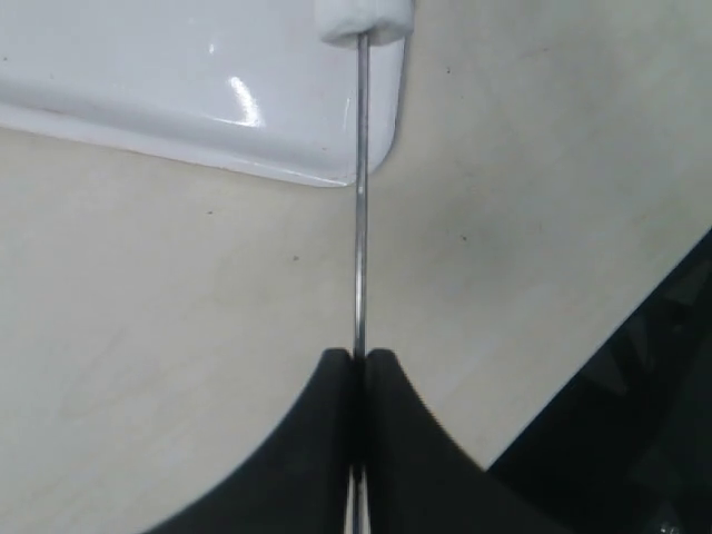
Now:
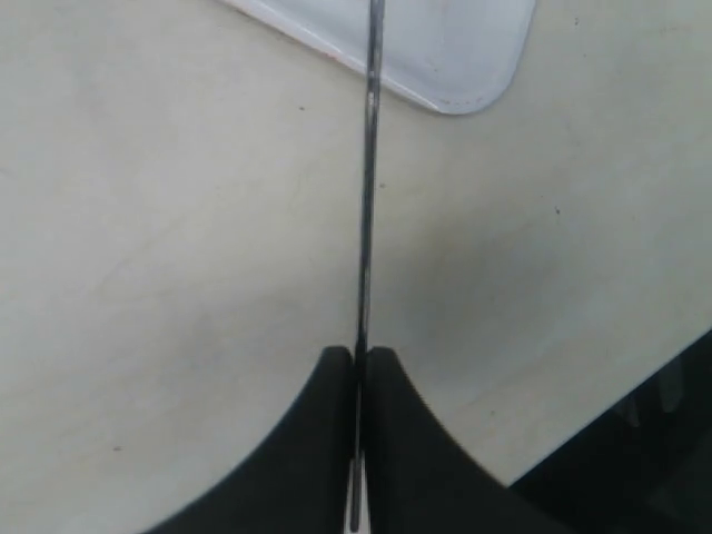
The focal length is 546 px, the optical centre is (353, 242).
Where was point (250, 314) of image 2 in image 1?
[202, 395]
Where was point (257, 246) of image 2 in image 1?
[196, 337]
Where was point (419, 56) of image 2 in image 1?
[306, 143]
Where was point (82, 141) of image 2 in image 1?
[29, 292]
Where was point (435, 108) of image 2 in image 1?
[330, 182]
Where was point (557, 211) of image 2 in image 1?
[466, 238]
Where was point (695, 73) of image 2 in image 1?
[574, 83]
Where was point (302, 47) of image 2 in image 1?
[200, 164]
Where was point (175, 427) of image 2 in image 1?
[156, 504]
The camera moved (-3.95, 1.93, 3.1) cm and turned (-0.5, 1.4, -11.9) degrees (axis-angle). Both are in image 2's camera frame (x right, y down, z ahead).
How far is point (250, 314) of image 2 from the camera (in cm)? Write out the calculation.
In image 1: (202, 395)
Lens distortion: small
With the camera's turn undone = (202, 395) rotated by (0.5, -1.4, 11.9) degrees = (160, 355)
Parallax in x = 160 - 250 = -90 px
Pixels from centre = 160 - 353 = -193 px
Depth = (focal length * move right - pixels from centre * move ahead) / parallax = (546 * (-3.95) - (-193) * 3.1) / (-90) = (-2156.7 - (-598.3)) / (-90) = -1558.4 / (-90) = 17.3 cm
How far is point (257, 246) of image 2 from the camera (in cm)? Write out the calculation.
In image 1: (196, 337)
Lens distortion: small
With the camera's turn undone = (196, 337) rotated by (0.5, -1.4, 11.9) degrees = (166, 297)
Parallax in x = 166 - 257 = -91 px
Pixels from centre = 166 - 353 = -187 px
Depth = (focal length * move right - pixels from centre * move ahead) / parallax = (546 * (-3.95) - (-187) * 3.1) / (-91) = (-2156.7 - (-579.7)) / (-91) = -1577 / (-91) = 17.3 cm
